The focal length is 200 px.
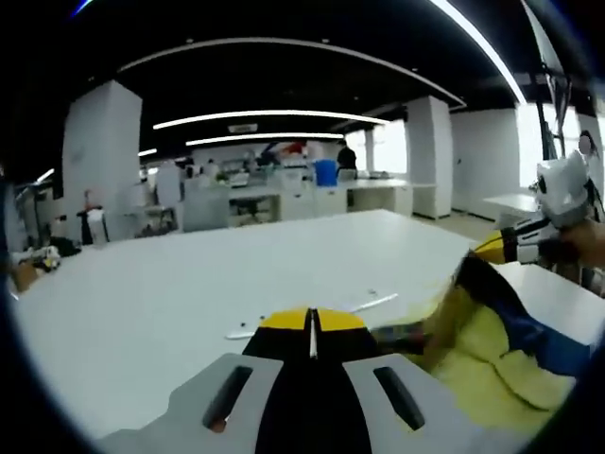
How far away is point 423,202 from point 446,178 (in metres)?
0.820

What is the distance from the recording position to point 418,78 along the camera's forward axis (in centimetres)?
242.7

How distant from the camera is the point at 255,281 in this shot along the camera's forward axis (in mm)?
392

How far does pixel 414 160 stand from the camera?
12.736 feet

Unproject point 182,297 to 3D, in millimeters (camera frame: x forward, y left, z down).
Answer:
(317, 252, 147)

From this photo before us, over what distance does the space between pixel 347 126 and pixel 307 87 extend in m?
2.618

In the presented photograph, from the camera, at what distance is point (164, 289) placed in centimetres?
33.0

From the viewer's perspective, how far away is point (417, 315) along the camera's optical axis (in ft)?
0.850

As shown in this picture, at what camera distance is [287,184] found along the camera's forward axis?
215.8cm

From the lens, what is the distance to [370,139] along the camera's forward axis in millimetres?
5548

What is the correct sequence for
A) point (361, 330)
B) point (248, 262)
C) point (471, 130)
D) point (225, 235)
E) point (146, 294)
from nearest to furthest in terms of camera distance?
point (361, 330)
point (146, 294)
point (248, 262)
point (225, 235)
point (471, 130)

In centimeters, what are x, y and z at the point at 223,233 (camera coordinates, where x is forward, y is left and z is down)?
(72.0, 33.4, 4.0)

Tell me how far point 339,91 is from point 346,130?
2223 millimetres

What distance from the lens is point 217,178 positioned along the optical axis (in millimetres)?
4824

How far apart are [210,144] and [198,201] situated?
4.751 m

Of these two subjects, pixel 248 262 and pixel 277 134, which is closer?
pixel 248 262

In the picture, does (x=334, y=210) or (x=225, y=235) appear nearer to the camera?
(x=225, y=235)

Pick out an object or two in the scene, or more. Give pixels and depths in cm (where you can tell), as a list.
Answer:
- thin white strip [373, 303]: 30.6 cm
- white table [189, 284]: 36.5 cm
- garment [482, 355]
